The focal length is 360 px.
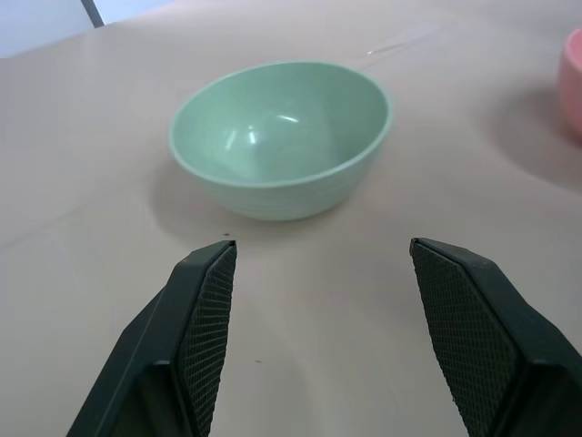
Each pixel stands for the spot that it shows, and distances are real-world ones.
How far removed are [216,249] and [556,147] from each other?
0.260 m

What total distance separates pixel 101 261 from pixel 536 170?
29.4 cm

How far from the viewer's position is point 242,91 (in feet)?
0.904

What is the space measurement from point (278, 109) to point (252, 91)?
2.6 centimetres

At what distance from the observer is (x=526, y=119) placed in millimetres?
267

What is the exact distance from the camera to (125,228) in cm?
25.5

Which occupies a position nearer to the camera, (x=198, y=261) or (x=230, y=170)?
(x=198, y=261)

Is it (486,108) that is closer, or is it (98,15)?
(486,108)

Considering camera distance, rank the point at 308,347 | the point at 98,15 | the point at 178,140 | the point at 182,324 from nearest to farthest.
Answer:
the point at 182,324, the point at 308,347, the point at 178,140, the point at 98,15

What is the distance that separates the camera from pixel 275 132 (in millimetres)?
288

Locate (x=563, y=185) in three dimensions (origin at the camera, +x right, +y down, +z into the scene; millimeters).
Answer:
(170, -22, 221)

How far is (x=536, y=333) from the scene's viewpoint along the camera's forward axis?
0.060 meters

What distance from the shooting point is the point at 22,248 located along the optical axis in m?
0.258

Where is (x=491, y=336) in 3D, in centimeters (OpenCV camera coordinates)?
(3.6, 2.1, 6.3)

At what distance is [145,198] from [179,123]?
0.069 m

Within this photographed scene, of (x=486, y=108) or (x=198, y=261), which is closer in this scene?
(x=198, y=261)

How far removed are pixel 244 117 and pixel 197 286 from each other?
9.24 inches

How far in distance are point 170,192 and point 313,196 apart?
12.7 cm

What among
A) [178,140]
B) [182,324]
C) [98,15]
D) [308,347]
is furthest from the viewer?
[98,15]

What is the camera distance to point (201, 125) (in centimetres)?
26.1

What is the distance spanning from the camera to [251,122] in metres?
0.289

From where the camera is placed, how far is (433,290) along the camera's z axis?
0.292ft

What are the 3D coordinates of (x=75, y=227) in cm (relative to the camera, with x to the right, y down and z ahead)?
(-16.0, 0.6, 26.4)
